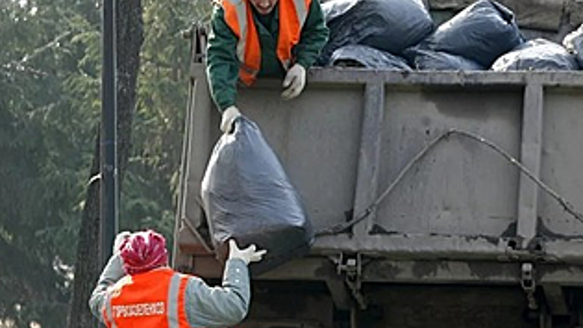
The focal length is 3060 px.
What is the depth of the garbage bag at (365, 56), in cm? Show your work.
Opposite edges: (328, 60), (410, 66)
Physical size ≈ 35.3 cm
Apparent size = √((410 - 328)² + (66 - 60)²) = 82 px
Depth = focal length · physical size / apparent size = 3060 · 35.3 / 82 = 1317.3 cm
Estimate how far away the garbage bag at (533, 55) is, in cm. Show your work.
Opposite edges: (490, 67), (577, 65)
Physical size ≈ 37.1 cm
Apparent size = √((577 - 490)² + (67 - 65)²) = 87 px
Depth = focal length · physical size / apparent size = 3060 · 37.1 / 87 = 1304.9 cm
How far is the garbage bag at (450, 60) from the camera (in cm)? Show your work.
Opposite edges: (409, 58), (483, 67)
Physical size ≈ 32.7 cm
Apparent size = √((483 - 409)² + (67 - 58)²) = 75 px
Depth = focal length · physical size / apparent size = 3060 · 32.7 / 75 = 1334.2 cm
